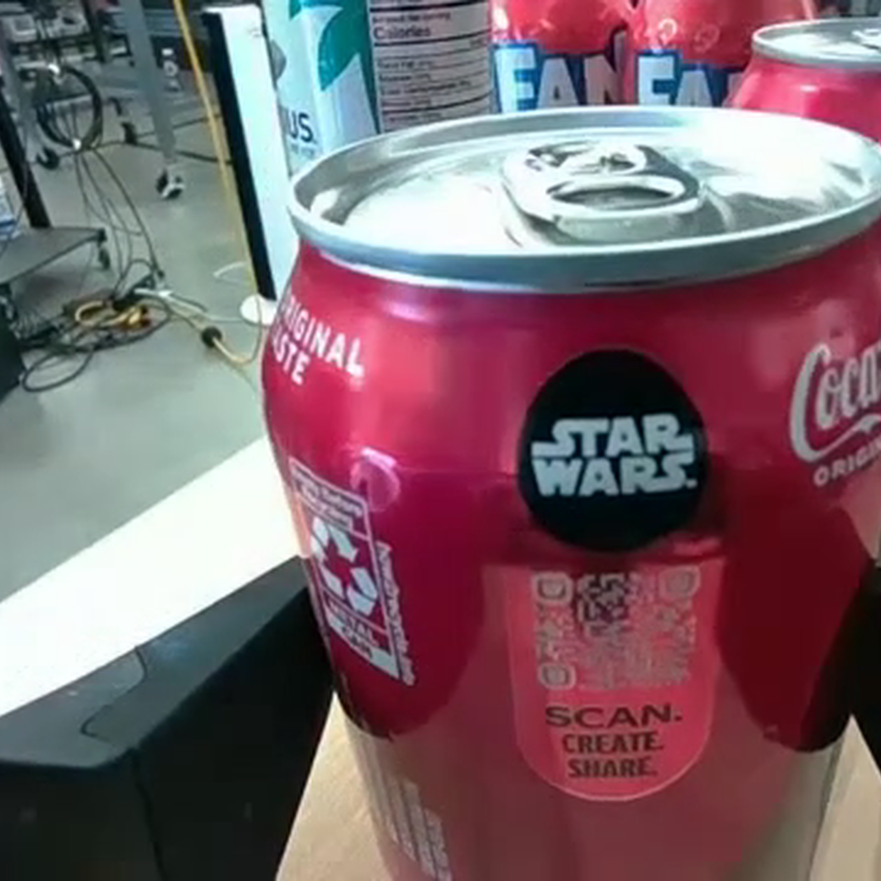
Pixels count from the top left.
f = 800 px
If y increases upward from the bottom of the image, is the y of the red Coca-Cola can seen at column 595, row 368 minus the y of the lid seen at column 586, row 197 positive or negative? Negative
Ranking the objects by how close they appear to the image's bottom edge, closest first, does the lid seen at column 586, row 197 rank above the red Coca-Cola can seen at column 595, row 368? No
